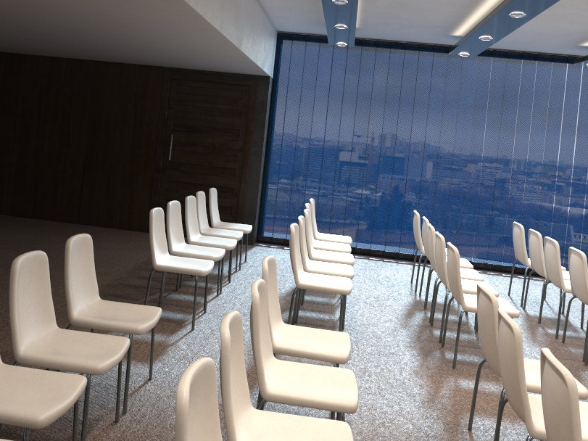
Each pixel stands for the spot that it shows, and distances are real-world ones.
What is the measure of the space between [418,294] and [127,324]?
4400 millimetres

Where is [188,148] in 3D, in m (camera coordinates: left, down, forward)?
(1.55, -1.06, 9.25)

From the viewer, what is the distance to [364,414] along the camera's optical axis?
405cm

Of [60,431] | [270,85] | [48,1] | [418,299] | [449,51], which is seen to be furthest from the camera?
[270,85]

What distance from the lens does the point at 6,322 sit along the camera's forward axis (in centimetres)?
489

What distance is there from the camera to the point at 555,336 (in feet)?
20.4

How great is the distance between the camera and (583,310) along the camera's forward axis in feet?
21.9

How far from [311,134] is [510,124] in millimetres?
2825

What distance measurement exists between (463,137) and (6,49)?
671 centimetres

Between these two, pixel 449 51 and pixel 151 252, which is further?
pixel 449 51

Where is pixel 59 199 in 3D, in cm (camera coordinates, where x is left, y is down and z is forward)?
(352, -32, 944)

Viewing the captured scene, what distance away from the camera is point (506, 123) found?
9.02 meters

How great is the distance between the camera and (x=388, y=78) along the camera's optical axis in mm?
9055

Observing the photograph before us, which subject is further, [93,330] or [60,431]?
[93,330]

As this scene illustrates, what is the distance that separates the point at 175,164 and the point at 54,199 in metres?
1.93

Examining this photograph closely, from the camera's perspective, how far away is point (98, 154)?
367 inches

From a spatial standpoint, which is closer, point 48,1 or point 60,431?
point 60,431

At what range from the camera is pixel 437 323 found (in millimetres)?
6262

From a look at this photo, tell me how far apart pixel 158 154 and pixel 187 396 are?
775 cm

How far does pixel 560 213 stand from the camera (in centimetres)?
913

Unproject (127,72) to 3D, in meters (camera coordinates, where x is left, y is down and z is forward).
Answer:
(2.47, -2.18, 9.13)

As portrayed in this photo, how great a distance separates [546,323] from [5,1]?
232 inches

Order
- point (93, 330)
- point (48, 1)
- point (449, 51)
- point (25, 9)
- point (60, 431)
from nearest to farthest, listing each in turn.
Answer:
point (60, 431)
point (93, 330)
point (48, 1)
point (25, 9)
point (449, 51)
